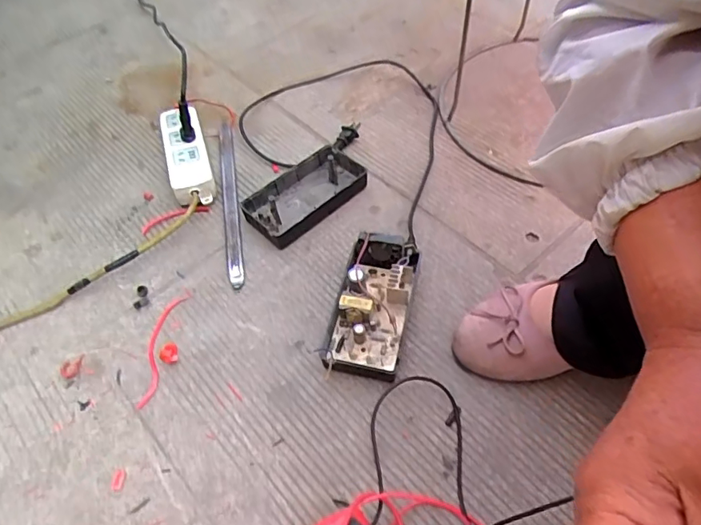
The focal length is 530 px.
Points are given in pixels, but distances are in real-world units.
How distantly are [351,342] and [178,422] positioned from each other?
18.8 cm

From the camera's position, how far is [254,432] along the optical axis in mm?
509

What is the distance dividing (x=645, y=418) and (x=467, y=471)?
0.997ft

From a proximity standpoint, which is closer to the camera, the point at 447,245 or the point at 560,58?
the point at 560,58

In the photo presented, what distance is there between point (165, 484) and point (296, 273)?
10.04 inches

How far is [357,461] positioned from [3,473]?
1.102 feet

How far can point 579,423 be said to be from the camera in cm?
50.2

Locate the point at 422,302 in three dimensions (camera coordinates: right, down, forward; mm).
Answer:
(79, 44, 579)

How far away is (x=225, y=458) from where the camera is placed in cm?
49.6

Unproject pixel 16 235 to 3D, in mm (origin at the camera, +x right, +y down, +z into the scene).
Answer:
(-428, -34, 675)

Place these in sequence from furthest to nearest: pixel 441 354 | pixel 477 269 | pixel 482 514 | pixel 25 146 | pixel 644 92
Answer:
pixel 25 146
pixel 477 269
pixel 441 354
pixel 482 514
pixel 644 92

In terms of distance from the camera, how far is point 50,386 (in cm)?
55.0

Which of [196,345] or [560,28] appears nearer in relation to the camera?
[560,28]

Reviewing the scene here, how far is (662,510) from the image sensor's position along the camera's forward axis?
0.193 m

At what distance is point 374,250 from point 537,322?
18.2 cm

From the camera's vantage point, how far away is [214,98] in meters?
0.800

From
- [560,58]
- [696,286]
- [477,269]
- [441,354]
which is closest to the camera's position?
[696,286]

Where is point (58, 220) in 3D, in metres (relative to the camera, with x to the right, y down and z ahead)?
(-0.380, -0.055, 0.683)

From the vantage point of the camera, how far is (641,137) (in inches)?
9.21

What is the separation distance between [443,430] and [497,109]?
0.489m

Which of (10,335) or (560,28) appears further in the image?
(10,335)

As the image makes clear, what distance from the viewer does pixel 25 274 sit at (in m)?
0.638

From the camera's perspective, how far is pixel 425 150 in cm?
72.1
